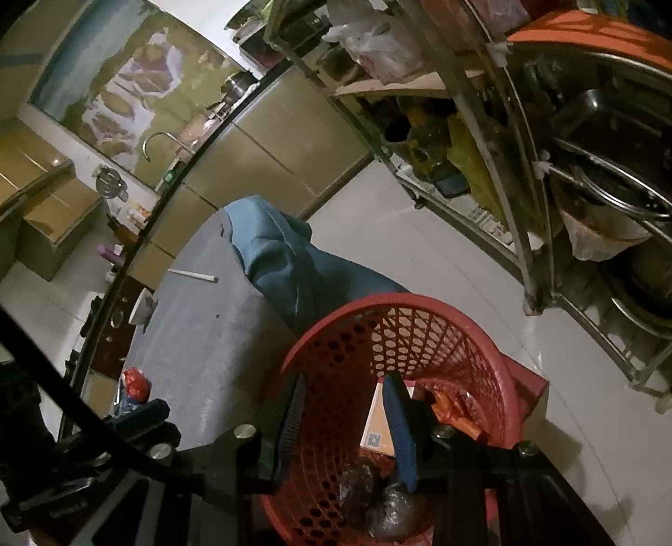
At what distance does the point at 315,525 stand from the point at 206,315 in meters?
0.302

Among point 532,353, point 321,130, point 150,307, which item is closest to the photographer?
point 532,353

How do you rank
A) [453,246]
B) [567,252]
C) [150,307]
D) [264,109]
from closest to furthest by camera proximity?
[567,252] < [150,307] < [453,246] < [264,109]

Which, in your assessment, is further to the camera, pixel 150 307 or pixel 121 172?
pixel 121 172

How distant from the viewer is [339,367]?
297 mm

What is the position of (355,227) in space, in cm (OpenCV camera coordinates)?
(9.2, -22.1, 137.4)

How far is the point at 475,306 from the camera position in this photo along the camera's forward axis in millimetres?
771

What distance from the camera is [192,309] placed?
17.23 inches

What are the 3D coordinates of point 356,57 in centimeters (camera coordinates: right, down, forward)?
(3.8, -42.2, 43.8)

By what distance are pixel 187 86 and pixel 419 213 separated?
1.815m

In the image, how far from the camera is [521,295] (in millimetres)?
684

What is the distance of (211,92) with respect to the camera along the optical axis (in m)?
1.600

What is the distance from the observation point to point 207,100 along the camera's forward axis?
1.624 metres

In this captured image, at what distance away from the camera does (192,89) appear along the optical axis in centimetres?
154.5

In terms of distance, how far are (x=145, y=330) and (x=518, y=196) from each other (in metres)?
0.972

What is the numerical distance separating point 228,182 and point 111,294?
0.861m

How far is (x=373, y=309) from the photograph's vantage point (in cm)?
26.0

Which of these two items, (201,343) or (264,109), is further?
(264,109)

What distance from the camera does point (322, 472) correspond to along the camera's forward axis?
0.248m

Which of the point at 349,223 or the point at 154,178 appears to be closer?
the point at 349,223

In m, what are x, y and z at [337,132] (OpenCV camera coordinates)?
(0.008, -0.788, 1.465)

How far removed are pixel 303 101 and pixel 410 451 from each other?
5.213 ft

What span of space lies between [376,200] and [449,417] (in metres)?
1.243
